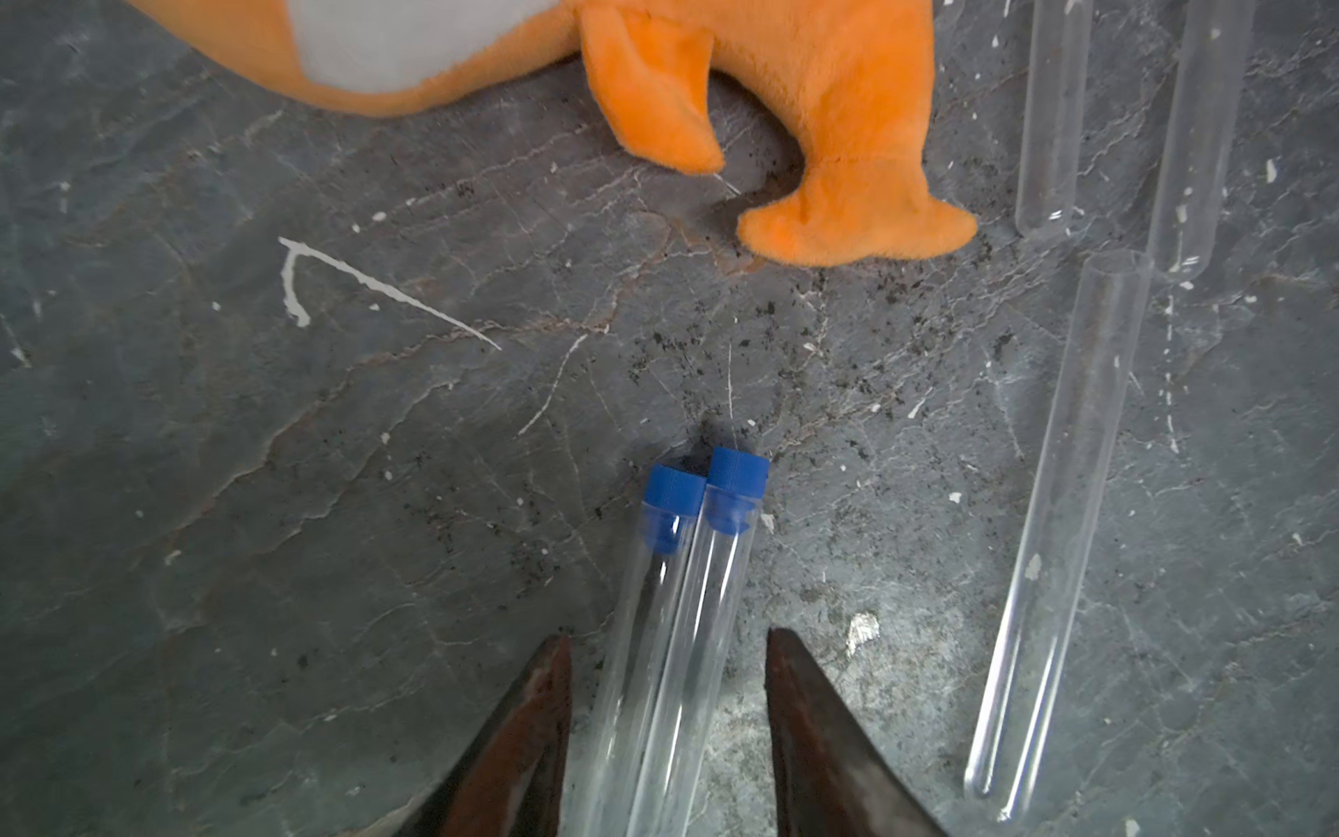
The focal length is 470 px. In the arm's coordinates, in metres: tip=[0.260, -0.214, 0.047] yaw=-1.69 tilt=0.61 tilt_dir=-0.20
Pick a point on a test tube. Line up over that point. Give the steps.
Test tube: pixel (1011, 722)
Going straight down, the gripper lands at: (662, 611)
Error right in the image ≈ 0.099 m
Error up in the image ≈ -0.029 m
Image right, in the arm's axes = (cos(yaw), sin(yaw)) = (cos(-1.69), sin(-1.69)) = (-0.119, -0.993)
Image up, in the arm's axes = (-sin(yaw), cos(yaw)) = (0.993, -0.119)
Move = error right × image right + error up × image up = 0.099 × (-0.119, -0.993) + (-0.029) × (0.993, -0.119) = (-0.041, -0.095) m
Goal = tip + move = (0.260, -0.214) + (-0.041, -0.095) = (0.219, -0.309) m
Distance to move = √((-0.041)² + (-0.095)²) = 0.103 m
Lined up to begin with (within 0.02 m)? 0.103 ≥ 0.02, so no
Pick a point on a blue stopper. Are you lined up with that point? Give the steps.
Blue stopper: pixel (736, 475)
Going straight down, the gripper lands at: (662, 611)
Error right in the image ≈ 0.020 m
Error up in the image ≈ 0.036 m
Image right, in the arm's axes = (cos(yaw), sin(yaw)) = (cos(-1.69), sin(-1.69)) = (-0.119, -0.993)
Image up, in the arm's axes = (-sin(yaw), cos(yaw)) = (0.993, -0.119)
Move = error right × image right + error up × image up = 0.020 × (-0.119, -0.993) + 0.036 × (0.993, -0.119) = (0.033, -0.024) m
Goal = tip + move = (0.260, -0.214) + (0.033, -0.024) = (0.293, -0.238) m
Distance to move = √(0.033² + (-0.024)²) = 0.041 m
Lined up (within 0.02 m)? 0.041 ≥ 0.02, so no
